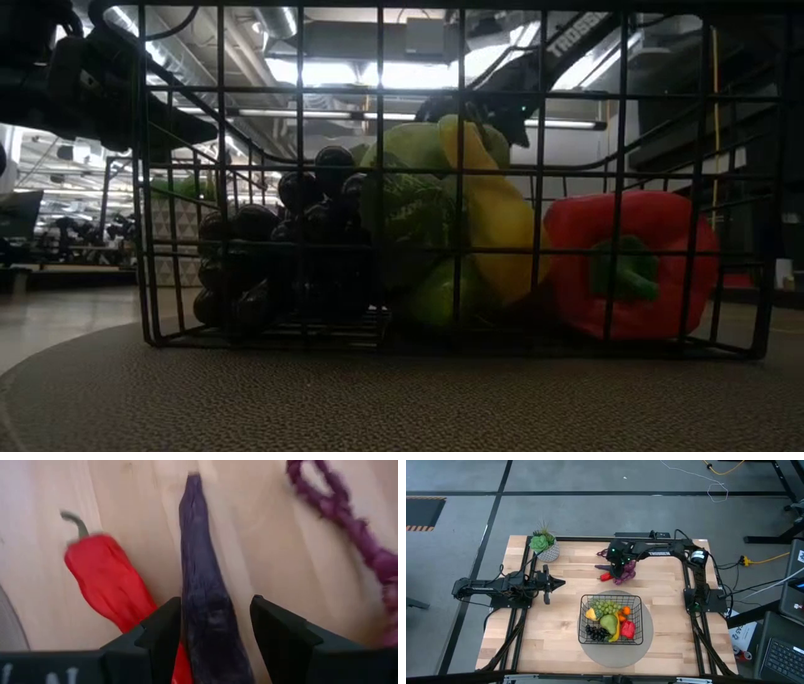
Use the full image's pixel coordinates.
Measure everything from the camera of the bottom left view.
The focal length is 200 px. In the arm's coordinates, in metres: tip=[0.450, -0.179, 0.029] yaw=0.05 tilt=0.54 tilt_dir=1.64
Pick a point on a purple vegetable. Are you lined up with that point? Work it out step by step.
Purple vegetable: at (202, 594)
Going straight down, the gripper lands at: (217, 605)
Error right in the picture ≈ -0.009 m
Error up in the picture ≈ 0.005 m
Picture right, in the arm's axes = (cos(yaw), sin(yaw)) = (cos(0.05), sin(0.05)) = (0.999, 0.050)
Picture up, in the arm's axes = (-sin(yaw), cos(yaw)) = (-0.050, 0.999)
Move = error right · picture right + error up · picture up = -0.009 · (0.999, 0.050) + 0.005 · (-0.050, 0.999) = (-0.009, 0.005) m
Goal = tip + move = (0.450, -0.179) + (-0.009, 0.005) = (0.441, -0.174) m
Distance to move = √((-0.009)² + 0.005²) = 0.010 m
Lined up (within 0.02 m)? 0.010 < 0.02, so yes
